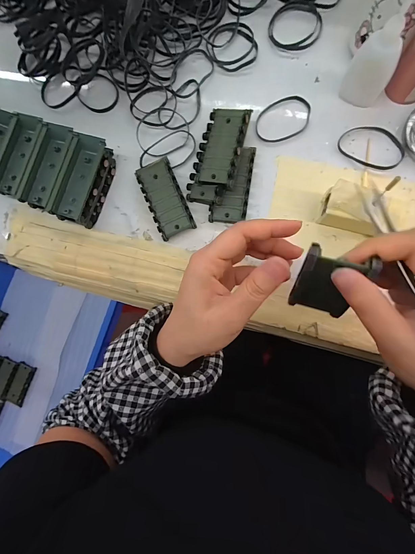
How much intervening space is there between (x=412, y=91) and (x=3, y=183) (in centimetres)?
48.3

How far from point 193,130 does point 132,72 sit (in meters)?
0.116

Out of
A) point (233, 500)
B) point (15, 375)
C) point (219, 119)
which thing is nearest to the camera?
point (219, 119)

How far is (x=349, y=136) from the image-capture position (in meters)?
0.304

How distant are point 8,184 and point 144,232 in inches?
6.93

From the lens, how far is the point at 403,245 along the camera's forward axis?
15.7 centimetres

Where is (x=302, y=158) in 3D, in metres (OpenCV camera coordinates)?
(0.112, -0.138, 0.307)

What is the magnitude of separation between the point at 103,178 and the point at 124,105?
11.0 cm

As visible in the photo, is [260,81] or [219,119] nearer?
[219,119]

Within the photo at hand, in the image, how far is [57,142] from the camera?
1.040 feet

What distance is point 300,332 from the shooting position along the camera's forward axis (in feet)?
0.929

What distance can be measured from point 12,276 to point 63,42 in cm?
51.9

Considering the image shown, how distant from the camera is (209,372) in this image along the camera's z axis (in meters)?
0.236

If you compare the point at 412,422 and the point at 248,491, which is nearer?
the point at 412,422

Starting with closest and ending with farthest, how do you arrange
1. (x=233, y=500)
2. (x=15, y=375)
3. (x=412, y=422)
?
(x=412, y=422), (x=233, y=500), (x=15, y=375)

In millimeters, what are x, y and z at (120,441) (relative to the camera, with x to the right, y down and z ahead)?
(-88, 166, 264)

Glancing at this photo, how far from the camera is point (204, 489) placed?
374mm

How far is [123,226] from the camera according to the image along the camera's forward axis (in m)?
0.324

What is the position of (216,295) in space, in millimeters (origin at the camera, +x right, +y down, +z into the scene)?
(7, 14, 198)

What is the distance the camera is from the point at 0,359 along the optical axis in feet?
2.022

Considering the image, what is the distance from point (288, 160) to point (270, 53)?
144 millimetres

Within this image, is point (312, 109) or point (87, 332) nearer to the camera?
point (312, 109)

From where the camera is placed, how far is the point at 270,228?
0.191 metres
